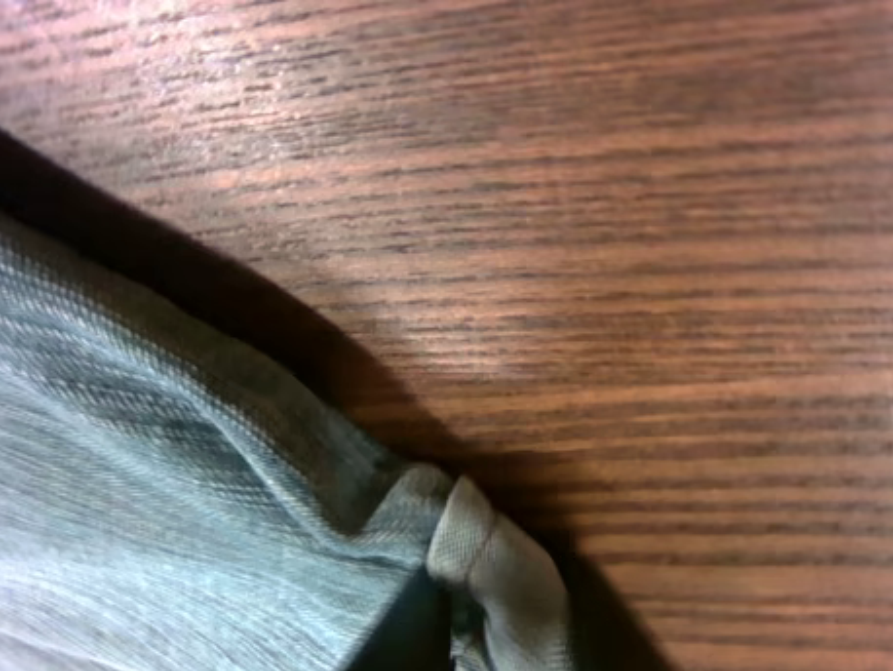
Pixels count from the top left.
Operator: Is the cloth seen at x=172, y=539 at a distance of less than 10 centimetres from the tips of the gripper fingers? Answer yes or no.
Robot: Yes
